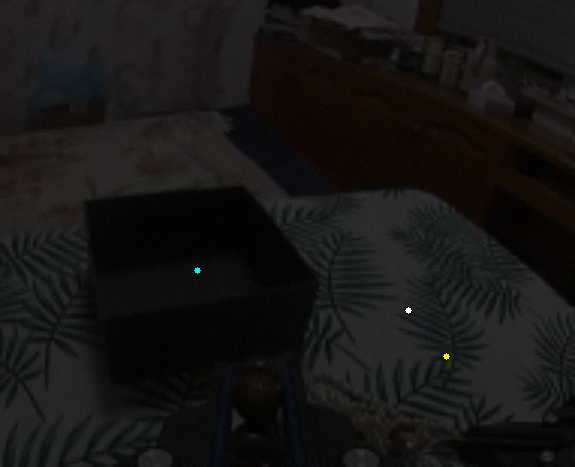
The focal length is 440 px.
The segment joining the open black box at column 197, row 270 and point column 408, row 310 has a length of 17cm.
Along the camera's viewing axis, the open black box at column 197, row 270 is 34cm out.
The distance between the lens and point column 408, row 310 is 34cm.
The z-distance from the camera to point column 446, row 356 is 30cm.
